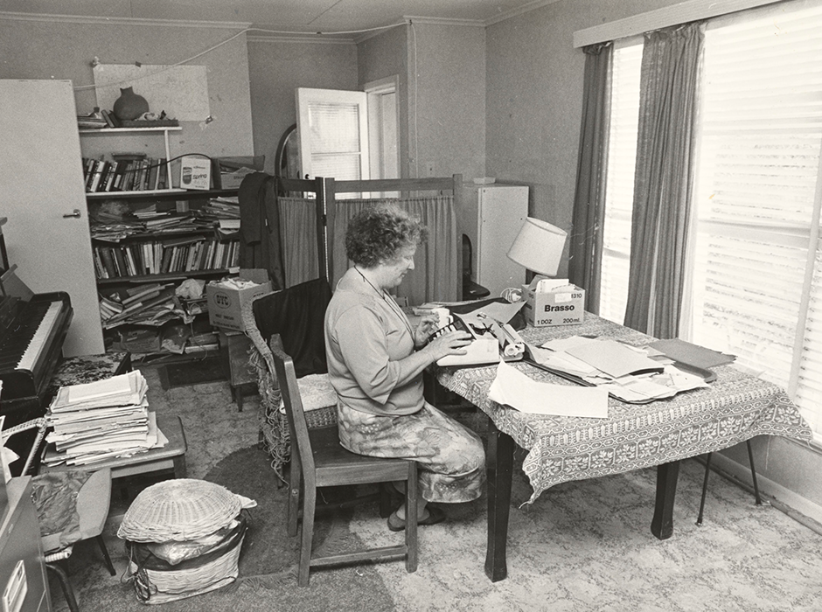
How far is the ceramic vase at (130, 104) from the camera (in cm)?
465.2
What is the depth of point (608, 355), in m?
2.479
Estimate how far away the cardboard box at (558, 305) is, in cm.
299.8
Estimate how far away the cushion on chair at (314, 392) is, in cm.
289.8
